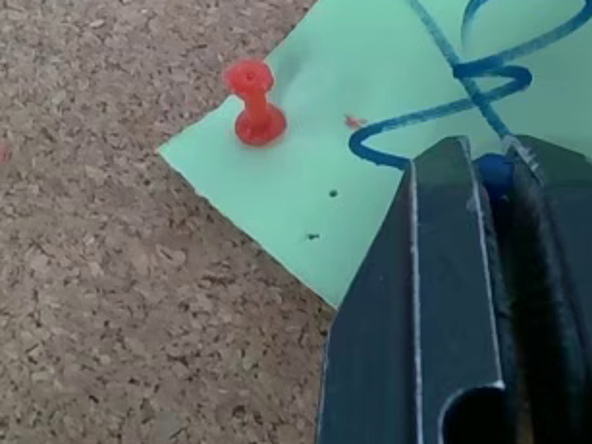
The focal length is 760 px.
Seen from the camera, the spot at x=344, y=344 lies at a depth of 7.0 cm.
The spot at x=72, y=103 and the spot at x=324, y=230 are 4.6 cm apart.
The camera is separated from the spot at x=477, y=174 by 9.2 cm.
